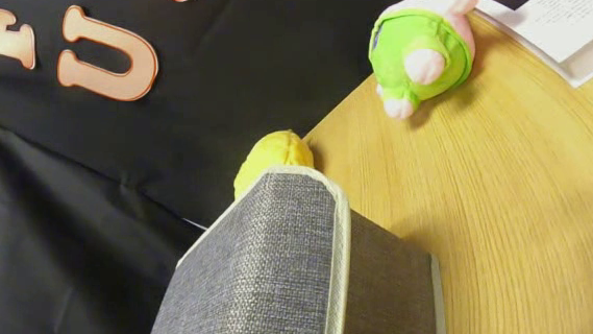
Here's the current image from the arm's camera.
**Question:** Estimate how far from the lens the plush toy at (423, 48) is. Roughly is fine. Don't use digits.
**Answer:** Thirty centimetres

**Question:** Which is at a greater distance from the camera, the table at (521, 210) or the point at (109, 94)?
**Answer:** The point at (109, 94)

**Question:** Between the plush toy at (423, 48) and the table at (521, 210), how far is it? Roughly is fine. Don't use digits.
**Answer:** Nineteen centimetres

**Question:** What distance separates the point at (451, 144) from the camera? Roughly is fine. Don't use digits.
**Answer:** Thirty-four centimetres

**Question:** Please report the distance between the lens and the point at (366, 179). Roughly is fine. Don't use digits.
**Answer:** Forty-five centimetres

